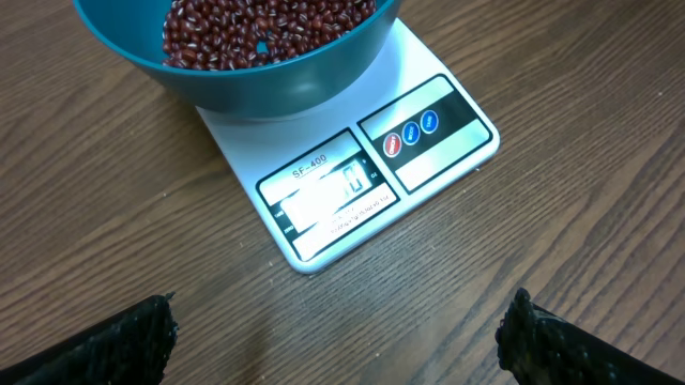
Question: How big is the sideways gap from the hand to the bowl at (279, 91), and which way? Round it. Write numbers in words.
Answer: three centimetres left

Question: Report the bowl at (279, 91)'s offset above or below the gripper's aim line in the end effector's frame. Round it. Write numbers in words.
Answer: five centimetres up

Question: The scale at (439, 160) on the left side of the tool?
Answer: no

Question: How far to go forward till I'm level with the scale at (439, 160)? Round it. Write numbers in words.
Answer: thirteen centimetres

